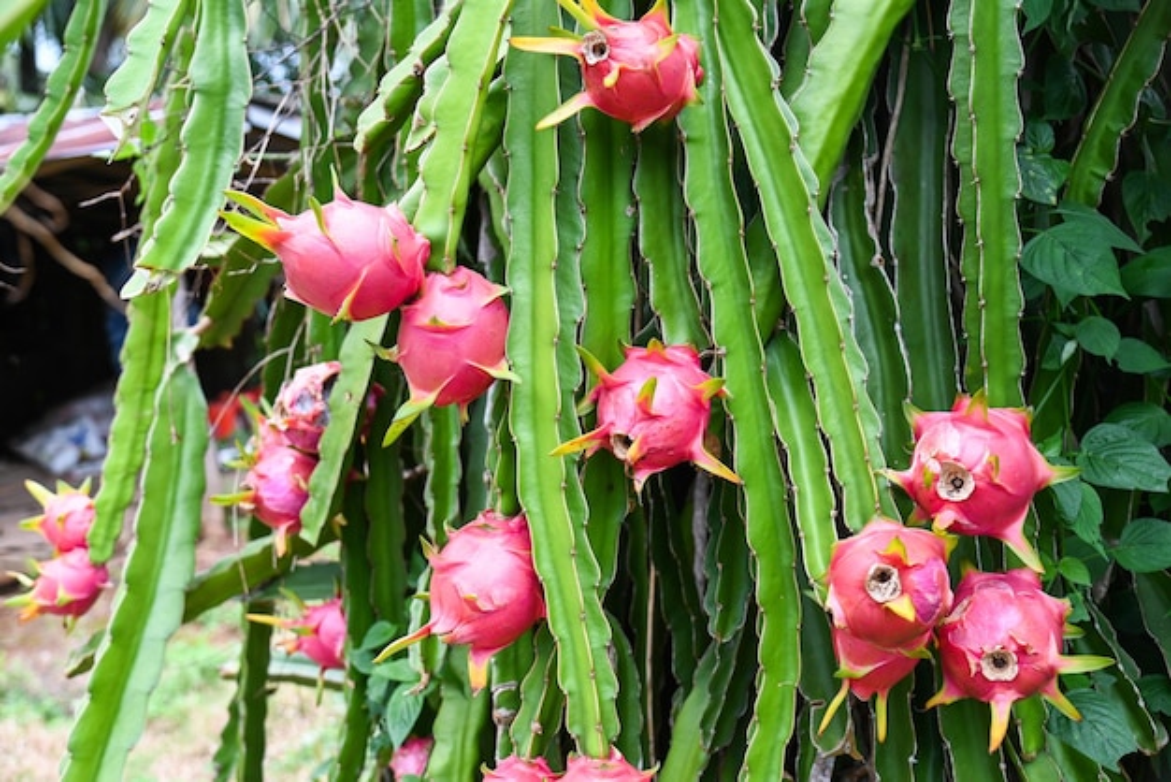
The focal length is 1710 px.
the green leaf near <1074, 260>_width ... 5.9 cm
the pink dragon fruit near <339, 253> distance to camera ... 106.7 cm
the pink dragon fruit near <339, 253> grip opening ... 7.3 cm
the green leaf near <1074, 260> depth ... 126.4 cm
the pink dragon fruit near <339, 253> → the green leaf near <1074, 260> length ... 55.3 cm
